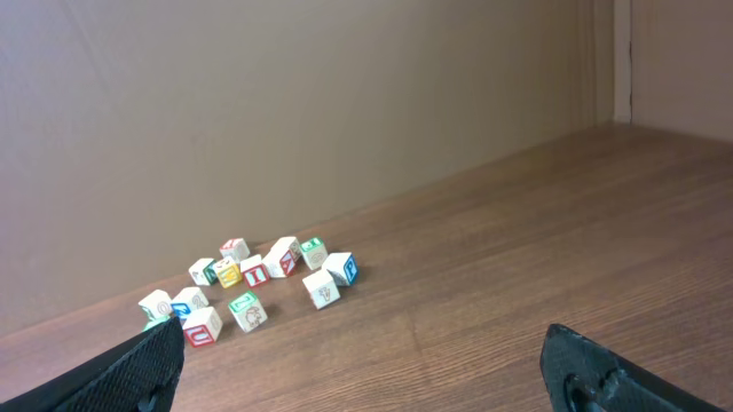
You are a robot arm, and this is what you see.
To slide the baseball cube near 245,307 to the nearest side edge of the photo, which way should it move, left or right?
left
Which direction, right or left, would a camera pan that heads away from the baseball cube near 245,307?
right
